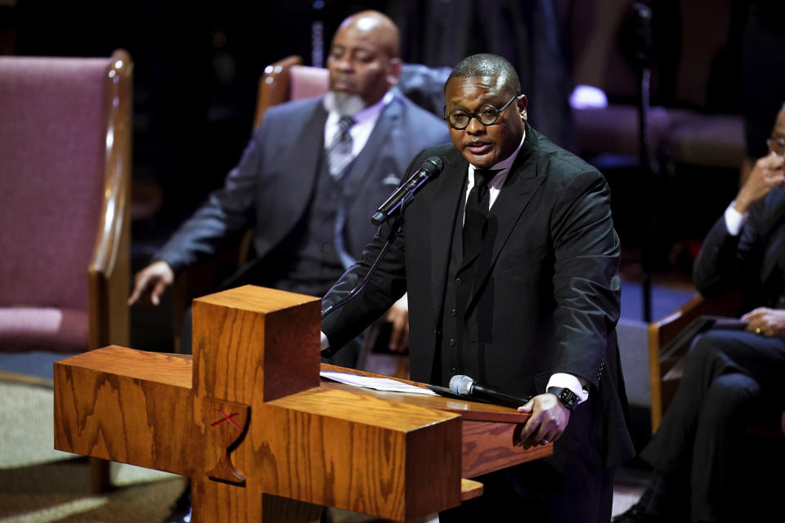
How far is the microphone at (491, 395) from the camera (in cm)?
1875.3
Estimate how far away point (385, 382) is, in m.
18.648
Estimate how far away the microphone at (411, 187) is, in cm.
1893.1
